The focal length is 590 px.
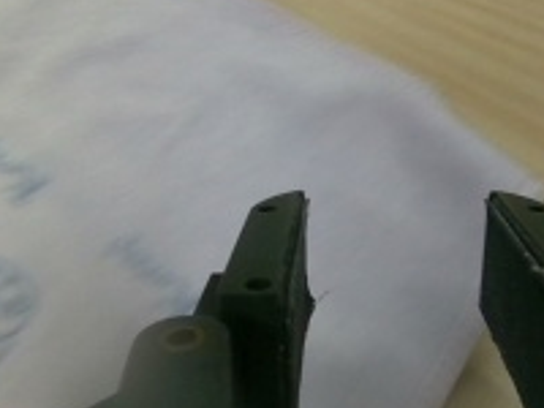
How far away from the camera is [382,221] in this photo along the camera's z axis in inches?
5.58

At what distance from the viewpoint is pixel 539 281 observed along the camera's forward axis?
0.241ft

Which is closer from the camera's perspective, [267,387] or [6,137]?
[267,387]

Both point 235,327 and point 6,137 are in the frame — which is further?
point 6,137

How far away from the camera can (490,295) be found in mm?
94

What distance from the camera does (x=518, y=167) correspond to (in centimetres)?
14.3

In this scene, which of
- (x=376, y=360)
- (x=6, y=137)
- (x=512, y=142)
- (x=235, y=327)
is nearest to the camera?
(x=235, y=327)

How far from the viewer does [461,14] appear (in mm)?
172

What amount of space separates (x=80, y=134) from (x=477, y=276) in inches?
4.39

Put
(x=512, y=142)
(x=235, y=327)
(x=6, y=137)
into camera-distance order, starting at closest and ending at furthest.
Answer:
(x=235, y=327) → (x=512, y=142) → (x=6, y=137)

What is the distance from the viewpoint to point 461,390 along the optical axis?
0.12m

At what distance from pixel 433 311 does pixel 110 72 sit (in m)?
0.12

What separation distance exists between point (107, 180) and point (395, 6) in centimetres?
9.8

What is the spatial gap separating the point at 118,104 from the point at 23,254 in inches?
1.90

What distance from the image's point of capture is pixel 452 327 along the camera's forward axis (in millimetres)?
126

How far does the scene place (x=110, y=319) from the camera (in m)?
0.14

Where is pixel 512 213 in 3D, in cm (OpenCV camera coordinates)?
(3.7, 0.1, 8.8)

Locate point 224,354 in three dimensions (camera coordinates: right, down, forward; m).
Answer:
(-0.005, 0.016, 0.065)

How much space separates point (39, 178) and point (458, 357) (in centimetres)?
11.5

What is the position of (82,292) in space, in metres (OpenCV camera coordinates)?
(-0.043, 0.021, 0.144)

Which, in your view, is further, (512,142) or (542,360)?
(512,142)

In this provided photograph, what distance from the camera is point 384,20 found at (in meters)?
0.17

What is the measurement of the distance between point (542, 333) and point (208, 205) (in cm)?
9.4
